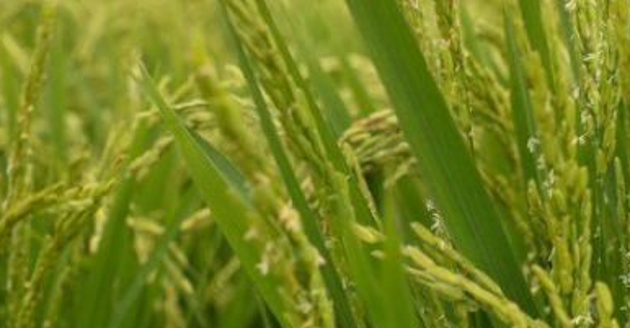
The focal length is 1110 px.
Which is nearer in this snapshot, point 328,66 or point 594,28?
point 594,28

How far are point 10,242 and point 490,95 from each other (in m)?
0.63

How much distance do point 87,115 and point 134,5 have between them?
87 centimetres

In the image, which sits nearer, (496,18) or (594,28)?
(594,28)

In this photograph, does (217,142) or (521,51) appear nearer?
(521,51)

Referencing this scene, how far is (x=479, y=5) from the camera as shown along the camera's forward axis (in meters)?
4.01

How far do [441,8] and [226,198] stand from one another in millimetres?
216

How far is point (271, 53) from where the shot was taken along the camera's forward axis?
0.62 m

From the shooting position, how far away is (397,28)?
29.2 inches

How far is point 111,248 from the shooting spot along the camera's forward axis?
1.31 meters

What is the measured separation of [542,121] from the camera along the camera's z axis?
0.57 meters

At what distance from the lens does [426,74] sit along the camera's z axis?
737mm

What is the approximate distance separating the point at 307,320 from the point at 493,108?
0.34 metres

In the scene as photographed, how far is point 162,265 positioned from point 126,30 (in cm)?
218

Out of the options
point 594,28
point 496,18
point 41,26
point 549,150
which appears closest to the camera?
point 549,150

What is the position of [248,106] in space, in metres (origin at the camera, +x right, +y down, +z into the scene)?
(-0.06, -0.05, 1.08)

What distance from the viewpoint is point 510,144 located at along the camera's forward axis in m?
0.95

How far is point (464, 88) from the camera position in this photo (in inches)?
30.7

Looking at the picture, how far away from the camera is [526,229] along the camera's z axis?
0.77 metres

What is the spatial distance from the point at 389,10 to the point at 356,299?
0.64 ft

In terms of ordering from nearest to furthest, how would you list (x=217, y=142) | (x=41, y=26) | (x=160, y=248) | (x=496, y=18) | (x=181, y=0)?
(x=41, y=26)
(x=160, y=248)
(x=217, y=142)
(x=496, y=18)
(x=181, y=0)

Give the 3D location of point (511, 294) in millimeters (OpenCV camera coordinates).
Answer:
(141, 94, 788)

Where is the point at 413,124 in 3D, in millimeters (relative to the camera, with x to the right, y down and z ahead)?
(68, -27, 755)
